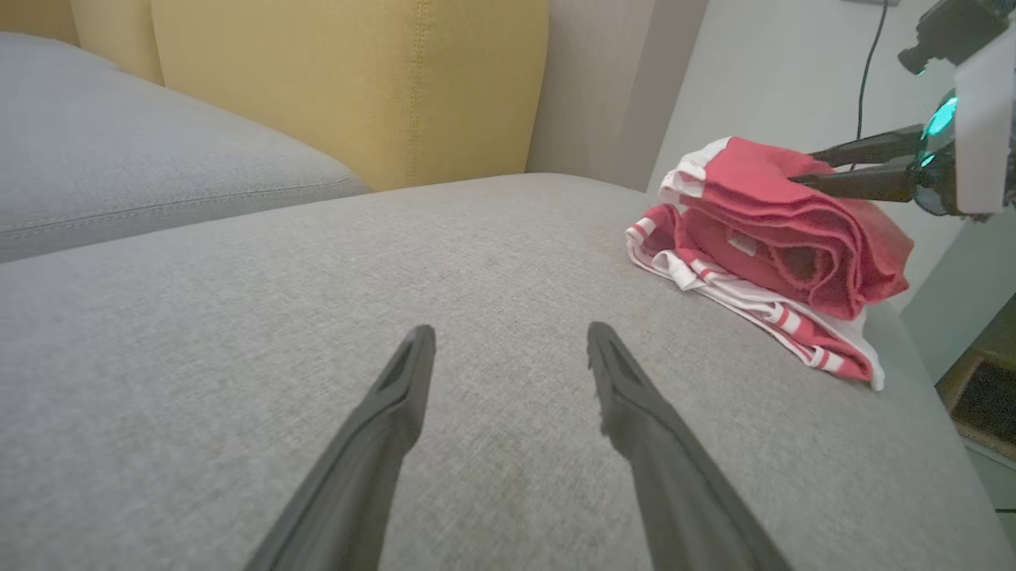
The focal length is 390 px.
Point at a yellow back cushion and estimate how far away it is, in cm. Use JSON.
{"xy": [358, 78], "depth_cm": 54.4}
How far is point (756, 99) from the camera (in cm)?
71.4
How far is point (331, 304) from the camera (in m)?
0.174
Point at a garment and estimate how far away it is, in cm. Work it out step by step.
Pixel: (763, 231)
Edges: (677, 167), (907, 282)
Size in the image = √((907 − 677)² + (282 − 167)²) = 257 px
Actual size ≈ 14.2 cm
Depth = focal length × actual size / size in the image = 390 × 14.2 / 257 = 21.5 cm
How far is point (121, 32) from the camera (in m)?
1.173
